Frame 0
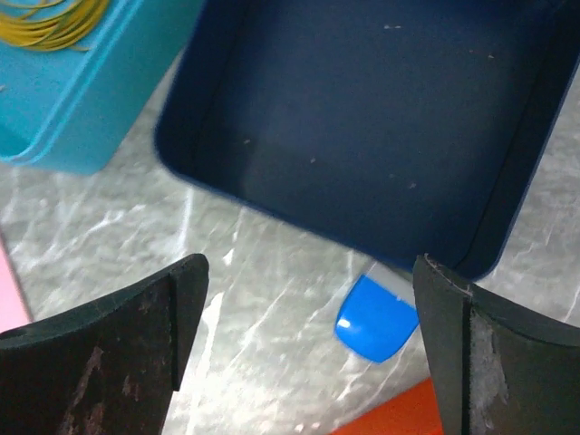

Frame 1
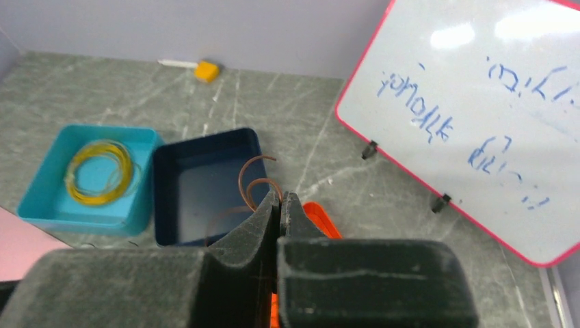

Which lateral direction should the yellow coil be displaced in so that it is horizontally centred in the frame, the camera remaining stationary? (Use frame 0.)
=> right
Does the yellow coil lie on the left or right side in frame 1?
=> left
